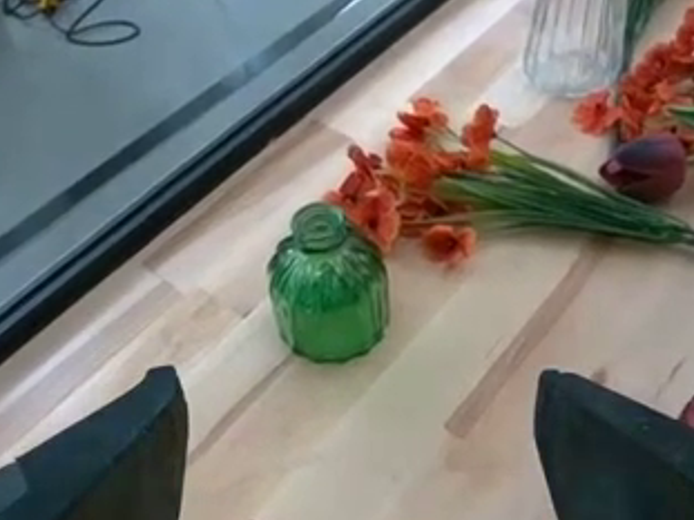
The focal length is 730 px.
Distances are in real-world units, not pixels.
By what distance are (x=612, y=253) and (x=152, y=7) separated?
239.7 cm

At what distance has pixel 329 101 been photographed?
0.551 meters

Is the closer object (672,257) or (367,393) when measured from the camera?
(367,393)

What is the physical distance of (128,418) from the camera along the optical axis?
0.280ft

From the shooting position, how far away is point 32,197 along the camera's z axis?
1.884 meters

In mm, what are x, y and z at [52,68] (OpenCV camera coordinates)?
(-959, -624, 2293)

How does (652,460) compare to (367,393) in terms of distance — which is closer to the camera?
(652,460)

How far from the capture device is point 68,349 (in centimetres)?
41.9

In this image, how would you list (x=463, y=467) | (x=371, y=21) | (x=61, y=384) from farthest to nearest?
(x=371, y=21) → (x=61, y=384) → (x=463, y=467)

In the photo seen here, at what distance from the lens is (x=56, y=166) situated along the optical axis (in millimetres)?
1964

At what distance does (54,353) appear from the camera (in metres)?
0.417

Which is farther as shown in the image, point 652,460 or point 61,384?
point 61,384

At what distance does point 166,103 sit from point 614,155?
6.081 ft

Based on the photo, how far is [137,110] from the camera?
2113 mm

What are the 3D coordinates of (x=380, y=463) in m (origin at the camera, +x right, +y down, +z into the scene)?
(0.016, 0.101, 0.358)

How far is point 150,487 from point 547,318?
1.140 feet

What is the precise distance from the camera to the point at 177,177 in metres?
0.488

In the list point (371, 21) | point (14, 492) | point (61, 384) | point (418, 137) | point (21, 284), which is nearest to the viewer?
point (14, 492)

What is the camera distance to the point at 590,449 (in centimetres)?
9.2

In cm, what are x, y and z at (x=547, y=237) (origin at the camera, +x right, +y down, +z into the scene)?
(12.0, -1.3, 44.4)

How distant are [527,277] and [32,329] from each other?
29.6cm

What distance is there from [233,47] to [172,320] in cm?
201.1

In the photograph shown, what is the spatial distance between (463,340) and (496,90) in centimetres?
22.6
